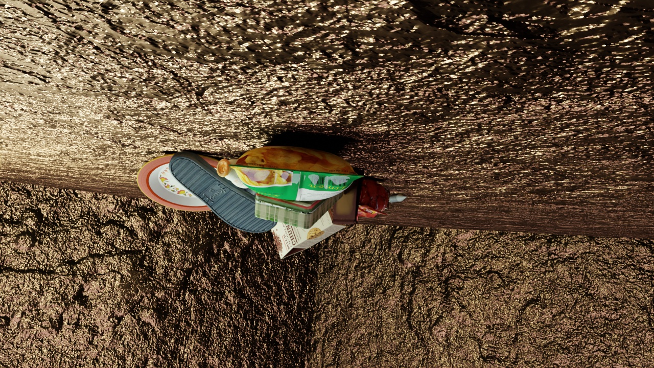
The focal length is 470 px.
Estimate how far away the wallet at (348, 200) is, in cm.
99.1
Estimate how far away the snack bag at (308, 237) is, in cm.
127.3
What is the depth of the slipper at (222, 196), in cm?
101.7
